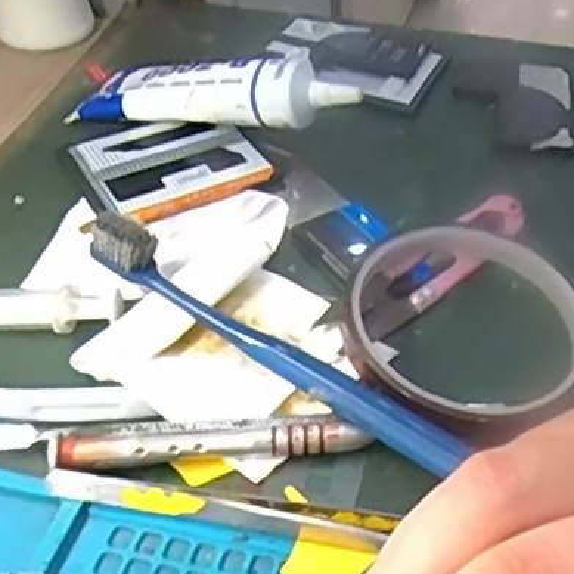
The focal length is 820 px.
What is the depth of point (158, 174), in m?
0.347
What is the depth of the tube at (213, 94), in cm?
36.2
